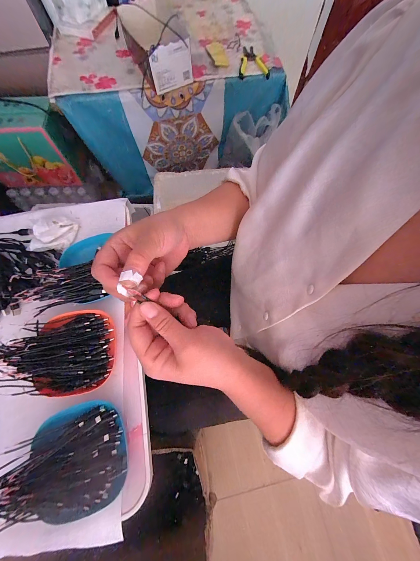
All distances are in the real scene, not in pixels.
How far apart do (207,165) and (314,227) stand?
33.47 inches

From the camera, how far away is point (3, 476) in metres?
0.292

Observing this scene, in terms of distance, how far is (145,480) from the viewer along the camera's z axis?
0.319 meters

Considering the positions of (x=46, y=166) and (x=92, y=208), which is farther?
(x=46, y=166)

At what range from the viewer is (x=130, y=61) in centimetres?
65.1

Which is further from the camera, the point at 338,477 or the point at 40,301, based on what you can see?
the point at 40,301

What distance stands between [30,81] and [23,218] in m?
0.706

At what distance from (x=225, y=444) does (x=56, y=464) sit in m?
0.593

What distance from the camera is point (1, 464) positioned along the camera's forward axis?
301 mm

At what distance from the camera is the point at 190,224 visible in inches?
10.67

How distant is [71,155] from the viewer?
0.762 metres

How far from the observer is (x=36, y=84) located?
78.7 cm

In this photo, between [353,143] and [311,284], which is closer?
[353,143]

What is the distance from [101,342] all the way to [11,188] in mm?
937

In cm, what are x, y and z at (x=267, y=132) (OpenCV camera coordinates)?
(21.4, -55.0, 78.1)

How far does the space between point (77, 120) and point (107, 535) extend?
3.178 feet

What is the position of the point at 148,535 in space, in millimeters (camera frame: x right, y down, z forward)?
(-159, 658, 540)

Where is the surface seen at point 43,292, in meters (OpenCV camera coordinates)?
(-0.303, 0.022, 0.382)

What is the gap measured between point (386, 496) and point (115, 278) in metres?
0.318

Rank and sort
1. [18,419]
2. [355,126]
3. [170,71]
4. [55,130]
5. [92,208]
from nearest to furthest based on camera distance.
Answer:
[355,126]
[18,419]
[92,208]
[170,71]
[55,130]

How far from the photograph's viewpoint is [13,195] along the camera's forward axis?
2.927ft

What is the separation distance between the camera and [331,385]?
195 mm

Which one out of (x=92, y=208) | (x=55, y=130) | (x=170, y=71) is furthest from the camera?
(x=55, y=130)
